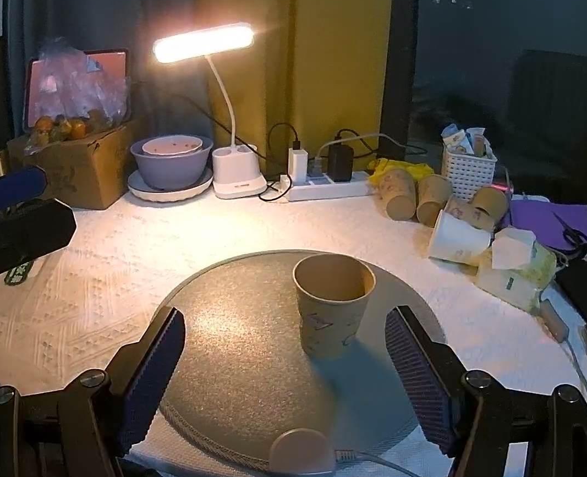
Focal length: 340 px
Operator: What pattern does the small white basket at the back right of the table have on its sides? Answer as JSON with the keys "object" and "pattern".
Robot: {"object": "white basket", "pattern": "grid of small holes"}
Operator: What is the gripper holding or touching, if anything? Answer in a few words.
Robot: Nothing; its fingers are open.
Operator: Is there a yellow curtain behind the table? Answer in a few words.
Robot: Yes, there is.
Operator: Which of the power strip at (328, 187) and the cardboard box at (81, 168) is at the greater distance from the camera?
Robot: power strip
